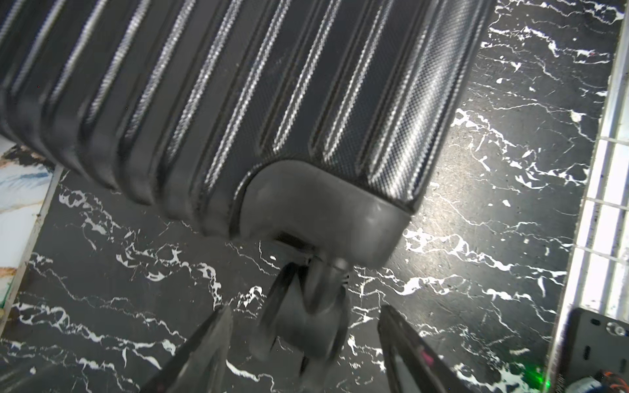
In camera coordinates, the black wheel at [306, 326] has a depth of 104 millimeters.
Measured point to point, the black wheel at [306, 326] and the surface at [193, 248] are 255 millimeters apart.
The surface at [539, 275] and the surface at [543, 44] are 287 millimeters apart.
